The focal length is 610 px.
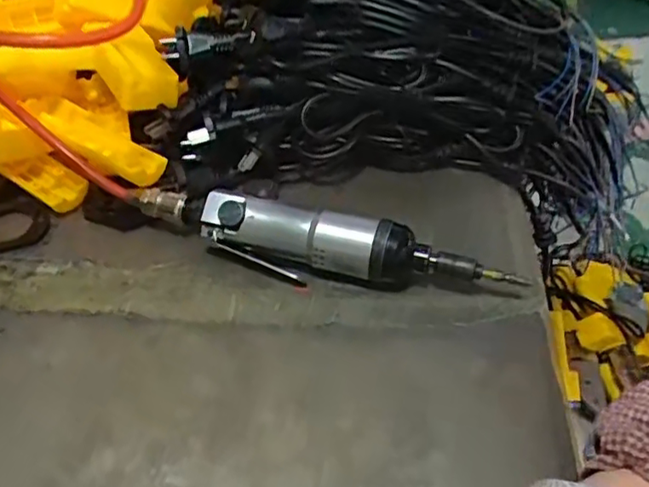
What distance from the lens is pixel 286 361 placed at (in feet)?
1.178

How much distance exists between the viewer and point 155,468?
0.315m

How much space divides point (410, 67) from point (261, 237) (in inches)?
7.54

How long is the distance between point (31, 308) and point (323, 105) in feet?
0.835

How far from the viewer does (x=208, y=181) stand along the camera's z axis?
17.97 inches

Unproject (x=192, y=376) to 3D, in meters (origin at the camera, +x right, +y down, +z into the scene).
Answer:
(-0.076, 0.077, 0.352)

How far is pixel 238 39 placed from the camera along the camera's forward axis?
1.485 feet

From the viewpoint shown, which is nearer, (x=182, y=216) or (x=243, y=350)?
(x=243, y=350)

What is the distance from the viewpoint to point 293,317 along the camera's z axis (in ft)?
1.267

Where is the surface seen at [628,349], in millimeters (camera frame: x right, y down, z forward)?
(500, 175, 1006)

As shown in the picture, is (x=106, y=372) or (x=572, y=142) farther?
(x=572, y=142)

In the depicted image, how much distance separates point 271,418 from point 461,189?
0.262 meters

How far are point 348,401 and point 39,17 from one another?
41.6 centimetres

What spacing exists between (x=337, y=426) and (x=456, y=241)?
0.236 meters

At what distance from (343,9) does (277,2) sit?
0.054 metres

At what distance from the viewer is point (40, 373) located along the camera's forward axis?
0.353 meters

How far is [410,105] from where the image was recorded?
468mm

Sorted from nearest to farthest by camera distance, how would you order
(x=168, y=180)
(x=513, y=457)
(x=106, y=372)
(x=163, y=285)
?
(x=513, y=457) < (x=106, y=372) < (x=163, y=285) < (x=168, y=180)

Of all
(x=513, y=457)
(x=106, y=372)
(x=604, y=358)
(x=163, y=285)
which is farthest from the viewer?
(x=604, y=358)

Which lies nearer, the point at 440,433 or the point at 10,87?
the point at 440,433

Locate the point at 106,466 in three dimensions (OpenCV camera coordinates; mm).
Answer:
(-113, 116, 317)

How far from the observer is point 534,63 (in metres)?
0.517

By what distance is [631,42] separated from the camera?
2179 millimetres
